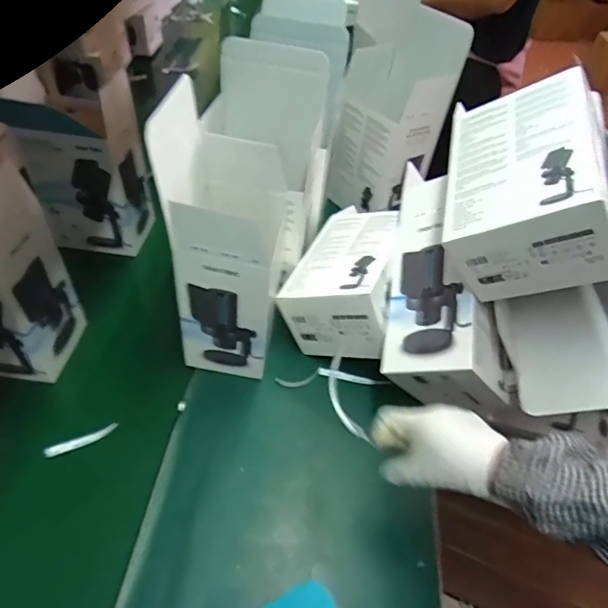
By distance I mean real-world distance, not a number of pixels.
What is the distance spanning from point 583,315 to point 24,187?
2.337 feet

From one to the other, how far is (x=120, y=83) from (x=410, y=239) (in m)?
0.493

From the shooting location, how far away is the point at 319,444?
0.634m

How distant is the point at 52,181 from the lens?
0.756 meters

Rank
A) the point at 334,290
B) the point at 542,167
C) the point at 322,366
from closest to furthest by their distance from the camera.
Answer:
the point at 542,167 < the point at 334,290 < the point at 322,366

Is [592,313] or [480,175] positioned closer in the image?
[480,175]

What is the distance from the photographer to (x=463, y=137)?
57.9cm

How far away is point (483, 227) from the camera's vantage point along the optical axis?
1.565 feet

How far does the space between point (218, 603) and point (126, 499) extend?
1.820ft

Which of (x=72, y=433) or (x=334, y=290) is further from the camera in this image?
(x=72, y=433)

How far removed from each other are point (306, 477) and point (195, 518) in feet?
0.484

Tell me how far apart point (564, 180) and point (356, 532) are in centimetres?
45.9

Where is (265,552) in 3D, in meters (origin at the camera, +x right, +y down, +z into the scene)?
(-0.046, 0.292, 0.538)

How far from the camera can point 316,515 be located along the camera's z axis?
0.573m

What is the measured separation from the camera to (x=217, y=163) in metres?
0.604

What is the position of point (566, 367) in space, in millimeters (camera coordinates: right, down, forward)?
(324, 79, 566)

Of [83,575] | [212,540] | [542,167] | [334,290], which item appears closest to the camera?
[542,167]

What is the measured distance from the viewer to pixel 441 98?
2.657 ft

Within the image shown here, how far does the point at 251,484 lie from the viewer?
0.586m

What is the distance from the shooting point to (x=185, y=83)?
0.511 m

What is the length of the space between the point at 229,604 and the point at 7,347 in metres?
0.431

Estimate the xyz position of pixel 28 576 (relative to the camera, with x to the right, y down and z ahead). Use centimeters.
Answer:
(-49.7, 49.2, 82.5)
